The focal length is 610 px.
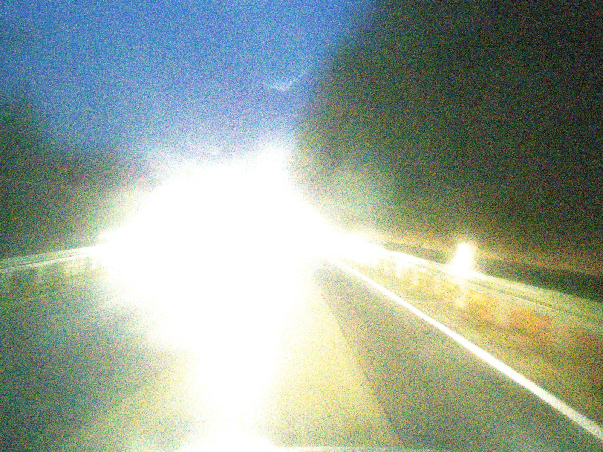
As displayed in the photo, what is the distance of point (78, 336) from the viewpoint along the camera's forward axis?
27.1ft

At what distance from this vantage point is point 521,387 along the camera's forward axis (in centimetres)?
596

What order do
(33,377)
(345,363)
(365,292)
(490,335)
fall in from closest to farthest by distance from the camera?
1. (33,377)
2. (345,363)
3. (490,335)
4. (365,292)

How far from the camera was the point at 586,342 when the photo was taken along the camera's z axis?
23.3 feet

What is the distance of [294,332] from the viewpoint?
831cm

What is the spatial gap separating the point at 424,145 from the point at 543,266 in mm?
18966

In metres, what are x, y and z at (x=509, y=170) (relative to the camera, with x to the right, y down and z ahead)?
(6.61, -1.68, 19.17)

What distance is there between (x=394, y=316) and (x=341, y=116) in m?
26.7

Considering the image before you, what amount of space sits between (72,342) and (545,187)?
1152 centimetres

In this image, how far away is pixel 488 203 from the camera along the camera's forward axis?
1774 centimetres

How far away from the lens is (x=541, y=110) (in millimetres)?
17850

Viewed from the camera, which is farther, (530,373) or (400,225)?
(400,225)

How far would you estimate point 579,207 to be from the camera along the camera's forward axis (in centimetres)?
1147

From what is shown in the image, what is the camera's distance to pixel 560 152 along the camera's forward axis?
17.6 m

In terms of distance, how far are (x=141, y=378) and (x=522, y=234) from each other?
9.10m

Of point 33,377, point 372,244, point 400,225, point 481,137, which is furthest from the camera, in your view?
point 372,244

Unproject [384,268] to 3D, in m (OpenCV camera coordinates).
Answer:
(2.71, 1.33, 19.72)

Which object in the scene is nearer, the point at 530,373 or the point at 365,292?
the point at 530,373

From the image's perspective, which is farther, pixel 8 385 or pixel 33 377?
pixel 33 377

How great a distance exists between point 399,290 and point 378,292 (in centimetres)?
66

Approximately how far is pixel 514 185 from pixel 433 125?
8.45 metres

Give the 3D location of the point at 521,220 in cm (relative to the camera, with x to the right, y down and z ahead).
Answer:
(481, -11, 1324)

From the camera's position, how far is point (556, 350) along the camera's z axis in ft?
23.4
